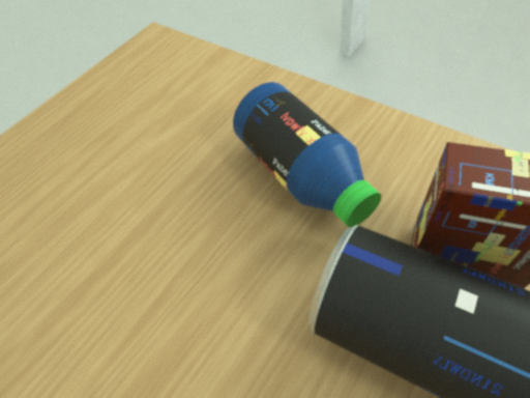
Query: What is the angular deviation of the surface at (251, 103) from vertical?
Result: 63 deg.
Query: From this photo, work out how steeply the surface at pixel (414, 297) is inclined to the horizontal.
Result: 12 deg.
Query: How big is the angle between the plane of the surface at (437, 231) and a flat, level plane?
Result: 90 deg.
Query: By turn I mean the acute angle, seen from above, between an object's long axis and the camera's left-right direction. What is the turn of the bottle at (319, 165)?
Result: 56 deg.
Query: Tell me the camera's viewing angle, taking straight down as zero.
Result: 35 deg.
